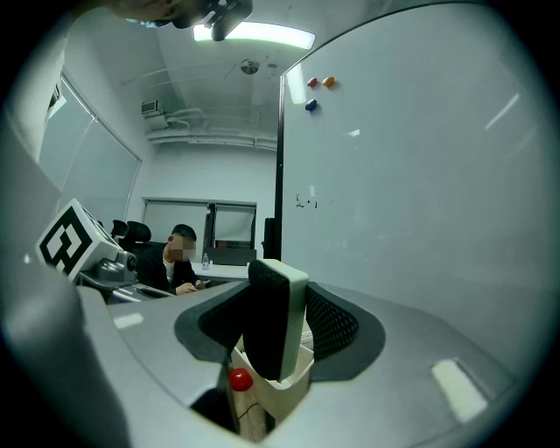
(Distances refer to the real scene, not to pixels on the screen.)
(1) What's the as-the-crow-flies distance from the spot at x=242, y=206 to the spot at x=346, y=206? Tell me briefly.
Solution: ~223.2 cm
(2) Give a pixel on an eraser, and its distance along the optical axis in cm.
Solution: x=275, y=325, 8.2 cm
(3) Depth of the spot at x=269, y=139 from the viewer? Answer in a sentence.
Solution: It's 198.9 cm away.
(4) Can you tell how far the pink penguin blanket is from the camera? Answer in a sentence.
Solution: I can't spot any pink penguin blanket.
